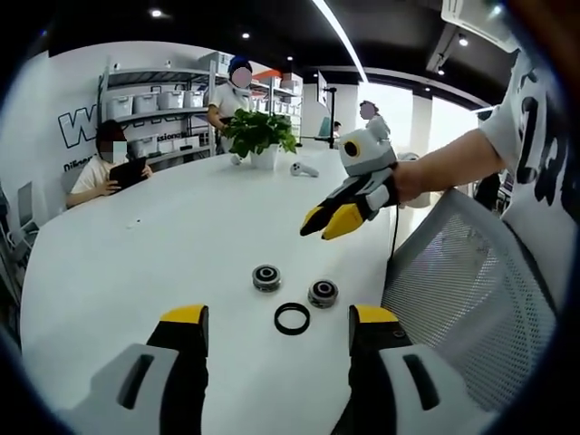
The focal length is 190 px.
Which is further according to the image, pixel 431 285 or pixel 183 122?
pixel 183 122

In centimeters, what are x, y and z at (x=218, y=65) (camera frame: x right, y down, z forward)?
(-96.2, -218.2, 190.5)

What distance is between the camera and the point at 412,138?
3930mm

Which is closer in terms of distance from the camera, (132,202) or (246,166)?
(132,202)

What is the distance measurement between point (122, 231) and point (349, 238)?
0.58m

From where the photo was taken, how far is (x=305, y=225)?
0.800 feet

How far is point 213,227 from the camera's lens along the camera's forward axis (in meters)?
0.43

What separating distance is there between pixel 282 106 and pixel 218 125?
2.73m

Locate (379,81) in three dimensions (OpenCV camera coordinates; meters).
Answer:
(2.472, -3.777, 3.709)

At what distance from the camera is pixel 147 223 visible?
0.43 m

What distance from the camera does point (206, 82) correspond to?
2152mm

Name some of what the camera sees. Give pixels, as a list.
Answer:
- ring (292, 318)

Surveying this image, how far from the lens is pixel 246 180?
75.7 centimetres

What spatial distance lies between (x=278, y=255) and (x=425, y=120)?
559.6 cm

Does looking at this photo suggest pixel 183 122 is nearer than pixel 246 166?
No

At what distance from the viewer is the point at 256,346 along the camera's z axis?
0.19 meters

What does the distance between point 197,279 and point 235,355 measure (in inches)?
5.78

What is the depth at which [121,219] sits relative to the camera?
0.44 m
